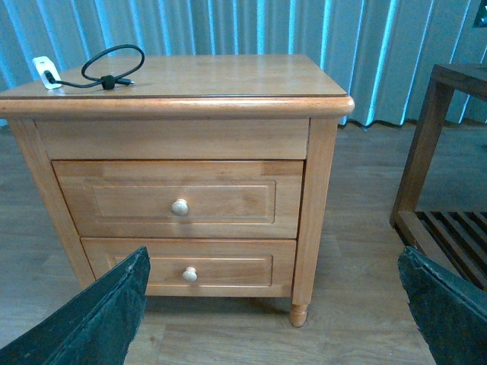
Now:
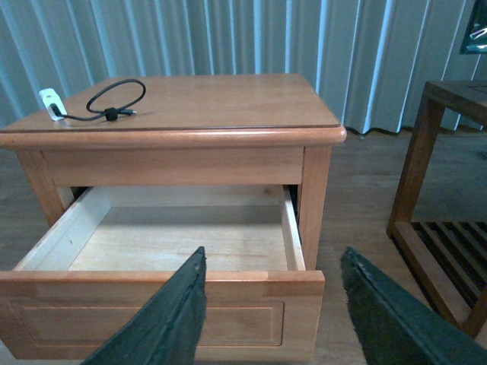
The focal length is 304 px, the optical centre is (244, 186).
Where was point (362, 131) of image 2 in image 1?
[365, 123]
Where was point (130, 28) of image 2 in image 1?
[131, 13]
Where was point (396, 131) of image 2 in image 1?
[400, 123]
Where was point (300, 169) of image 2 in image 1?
[305, 142]
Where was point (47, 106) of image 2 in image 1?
[41, 73]
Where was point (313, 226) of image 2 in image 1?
[317, 206]
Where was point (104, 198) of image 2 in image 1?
hidden
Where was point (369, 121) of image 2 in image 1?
[372, 113]
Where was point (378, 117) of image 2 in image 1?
[381, 109]
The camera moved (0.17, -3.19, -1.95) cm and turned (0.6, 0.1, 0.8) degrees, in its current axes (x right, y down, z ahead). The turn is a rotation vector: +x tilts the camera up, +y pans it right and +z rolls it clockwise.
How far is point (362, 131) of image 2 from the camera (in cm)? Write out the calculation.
Match in image 1: (365, 123)
Lens distortion: small
Without the rotation = (365, 123) rotated by (-0.6, -0.1, -0.8) degrees = (363, 125)
Shift in y = 125 - 131 = -6 px, too small to triangulate
Depth ≈ 161.8 cm
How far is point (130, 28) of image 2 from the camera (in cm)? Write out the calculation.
Match in image 1: (131, 13)
Lens distortion: small
Without the rotation = (131, 13) rotated by (-0.6, -0.1, -0.8) degrees = (129, 19)
Shift in y = 19 - 28 = -9 px, too small to triangulate
Depth ≈ 143.7 cm
